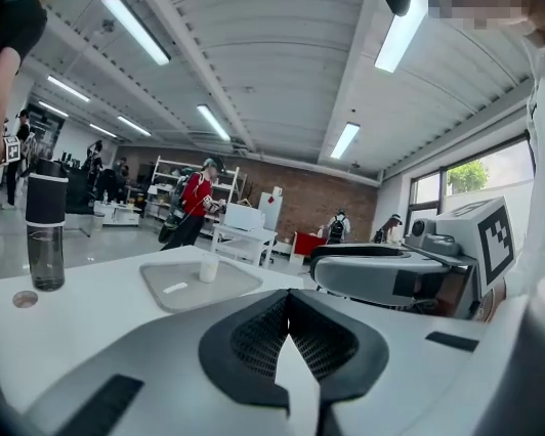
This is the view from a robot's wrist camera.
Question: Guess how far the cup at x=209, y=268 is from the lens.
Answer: 47.7 centimeters

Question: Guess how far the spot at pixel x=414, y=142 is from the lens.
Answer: 199.9 centimeters

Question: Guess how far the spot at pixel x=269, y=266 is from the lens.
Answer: 316.4 centimeters

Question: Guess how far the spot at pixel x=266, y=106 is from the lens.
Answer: 250.2 centimeters

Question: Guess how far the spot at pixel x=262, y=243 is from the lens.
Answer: 160.7 centimeters

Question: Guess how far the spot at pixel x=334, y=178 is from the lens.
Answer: 409.9 centimeters

